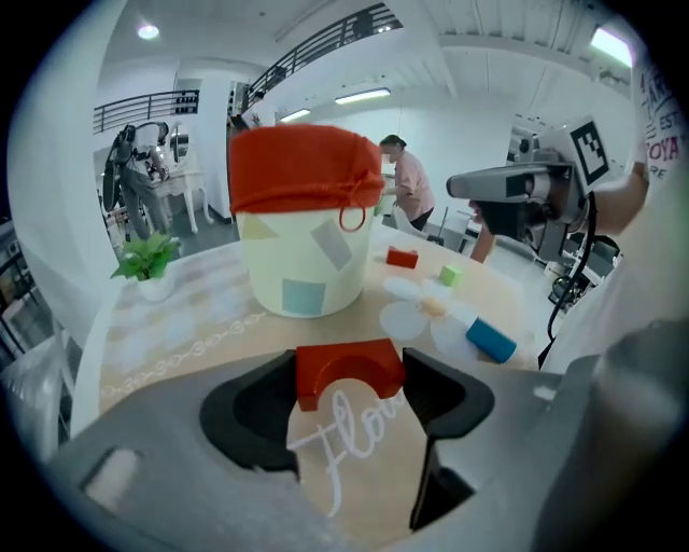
[request] What's the 3D distance the spot at pixel (x=297, y=243) to the spot at pixel (x=255, y=238)? Answer in a sentence.
[reply] The spot at pixel (x=297, y=243) and the spot at pixel (x=255, y=238) are 0.045 meters apart.
[request] Please tell me whether the spot at pixel (x=480, y=235) or the spot at pixel (x=362, y=264) is farther from the camera. Answer in a sentence.
[reply] Of the spot at pixel (x=480, y=235) and the spot at pixel (x=362, y=264), the one farther from the camera is the spot at pixel (x=480, y=235).
[request] How much extra depth does the spot at pixel (x=297, y=243) have over the spot at pixel (x=313, y=135)? Answer in a sentence.
[reply] Compared with the spot at pixel (x=313, y=135), the spot at pixel (x=297, y=243) is farther from the lens by 0.044 meters.
[request] What is the depth value of the spot at pixel (x=255, y=238)? Answer in a sentence.
[reply] Relative to the camera, the spot at pixel (x=255, y=238) sits at a depth of 0.143 meters.
[request] Let me check the distance from the spot at pixel (x=480, y=235) to the spot at pixel (x=248, y=147). Answer in a sentence.
[reply] The distance from the spot at pixel (x=480, y=235) to the spot at pixel (x=248, y=147) is 2.883 meters.
[request] whats closer to the camera the spot at pixel (x=248, y=147) or the spot at pixel (x=261, y=244)
Answer in a sentence.
[reply] Between the spot at pixel (x=248, y=147) and the spot at pixel (x=261, y=244), the one more in the foreground is the spot at pixel (x=248, y=147).
[request] Now find how far the spot at pixel (x=313, y=135) is from the spot at pixel (x=261, y=244). Answer in a sentence.
[reply] The spot at pixel (x=313, y=135) lies at a distance from the spot at pixel (x=261, y=244) of about 0.105 meters.
